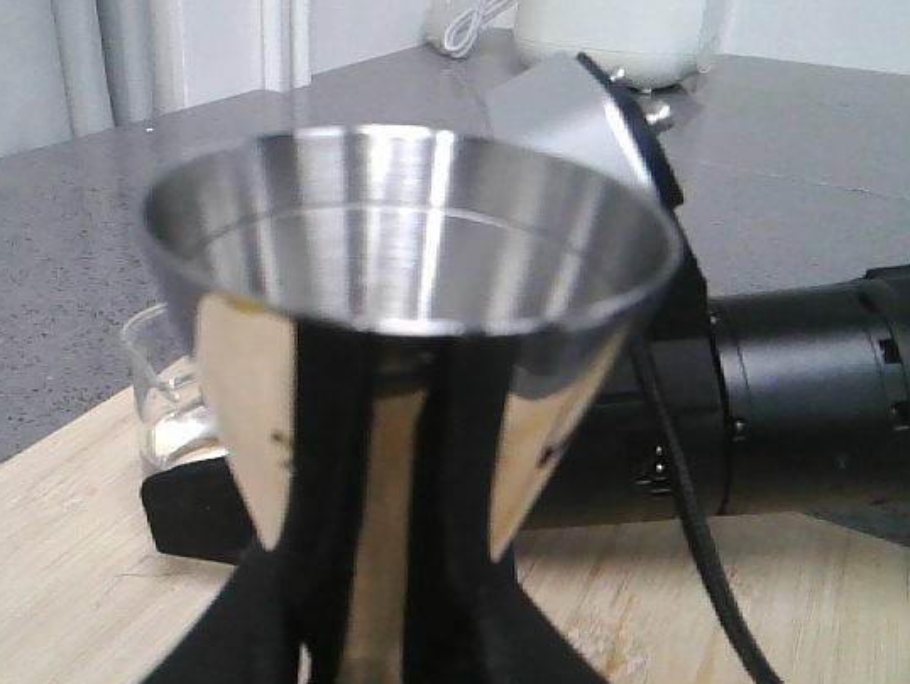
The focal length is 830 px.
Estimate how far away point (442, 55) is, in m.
1.037
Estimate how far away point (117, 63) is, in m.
0.694
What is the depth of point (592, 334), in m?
0.067
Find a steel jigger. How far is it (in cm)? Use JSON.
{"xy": [408, 303], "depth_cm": 11.0}
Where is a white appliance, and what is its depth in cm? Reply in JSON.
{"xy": [648, 24], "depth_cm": 83.6}
